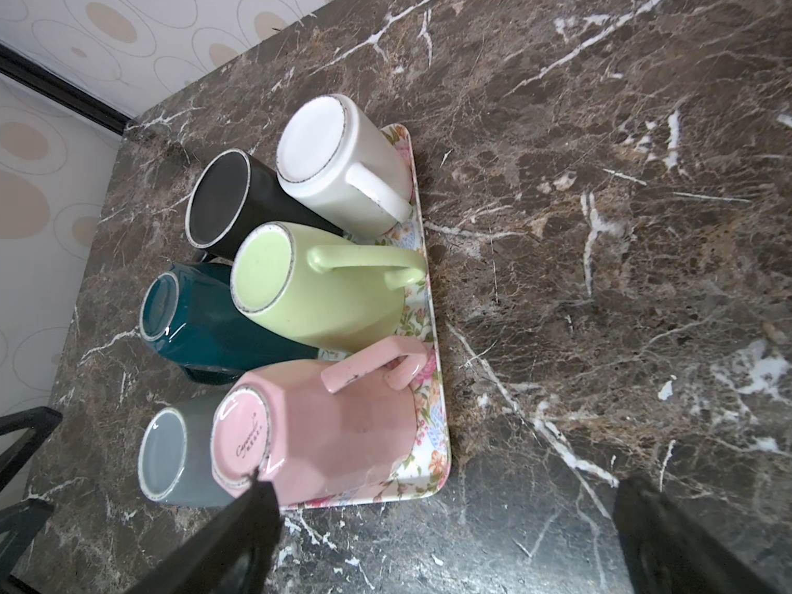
### How far is the tray at pixel [421, 313] laterally from where the fingertips are?
left: 0.9 in

